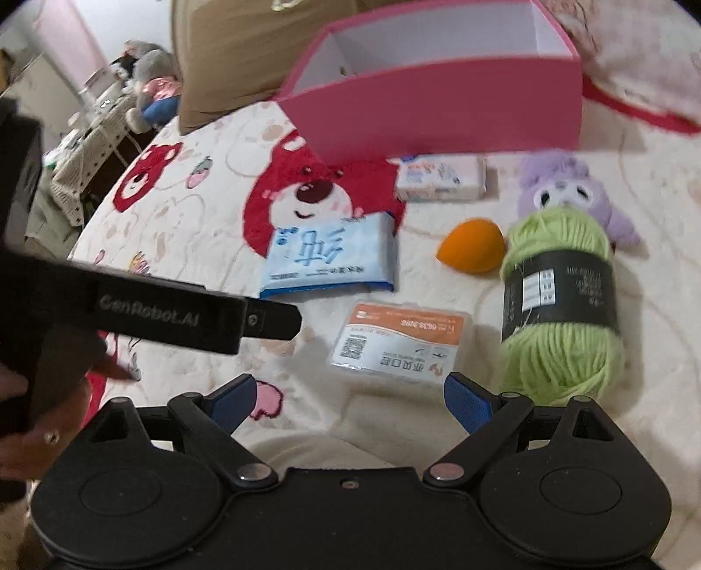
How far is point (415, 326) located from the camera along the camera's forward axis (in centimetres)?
20.6

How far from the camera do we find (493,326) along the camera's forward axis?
214mm

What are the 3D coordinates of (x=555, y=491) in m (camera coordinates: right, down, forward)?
(0.037, 0.034, 0.043)

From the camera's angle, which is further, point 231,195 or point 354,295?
point 231,195

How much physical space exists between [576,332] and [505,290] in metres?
0.059

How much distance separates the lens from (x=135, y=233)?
50.8 cm

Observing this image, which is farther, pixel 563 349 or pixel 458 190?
pixel 458 190

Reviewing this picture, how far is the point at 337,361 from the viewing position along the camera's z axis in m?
0.212

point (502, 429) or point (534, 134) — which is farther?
point (534, 134)

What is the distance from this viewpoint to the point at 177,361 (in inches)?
11.92

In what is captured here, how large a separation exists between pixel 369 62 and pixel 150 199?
1.585 feet

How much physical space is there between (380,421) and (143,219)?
570 mm

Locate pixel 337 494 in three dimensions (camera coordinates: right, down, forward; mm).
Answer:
(-2, 34, 51)

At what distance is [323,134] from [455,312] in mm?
230

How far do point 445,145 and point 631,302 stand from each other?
22.2 centimetres

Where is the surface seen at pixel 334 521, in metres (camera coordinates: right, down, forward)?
(-0.003, 0.035, 0.045)

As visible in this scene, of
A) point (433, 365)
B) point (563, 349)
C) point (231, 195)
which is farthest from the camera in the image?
point (231, 195)

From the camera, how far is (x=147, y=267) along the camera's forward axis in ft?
1.417

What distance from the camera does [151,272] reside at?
16.47 inches

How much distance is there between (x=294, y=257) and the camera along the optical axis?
284mm

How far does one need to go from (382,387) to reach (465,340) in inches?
2.44

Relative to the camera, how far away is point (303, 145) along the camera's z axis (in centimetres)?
40.2

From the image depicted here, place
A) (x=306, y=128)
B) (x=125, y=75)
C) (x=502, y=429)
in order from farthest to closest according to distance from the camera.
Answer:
(x=125, y=75) → (x=306, y=128) → (x=502, y=429)
